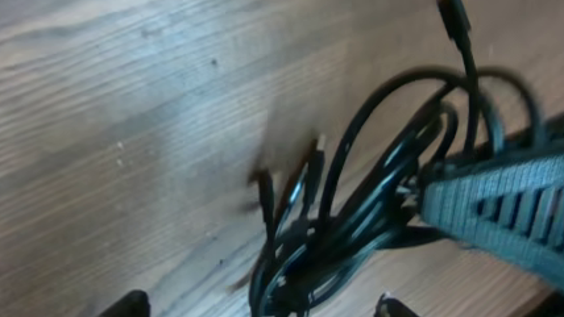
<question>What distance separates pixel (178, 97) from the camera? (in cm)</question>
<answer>about 26.7 cm</answer>
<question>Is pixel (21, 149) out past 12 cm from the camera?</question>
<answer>yes</answer>
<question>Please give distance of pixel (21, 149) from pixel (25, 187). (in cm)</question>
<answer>about 2.2 cm</answer>
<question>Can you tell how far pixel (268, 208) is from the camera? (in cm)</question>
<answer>about 29.2 cm</answer>
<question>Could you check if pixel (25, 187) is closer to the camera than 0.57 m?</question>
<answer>yes</answer>
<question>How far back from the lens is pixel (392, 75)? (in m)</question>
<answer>about 0.315 m</answer>
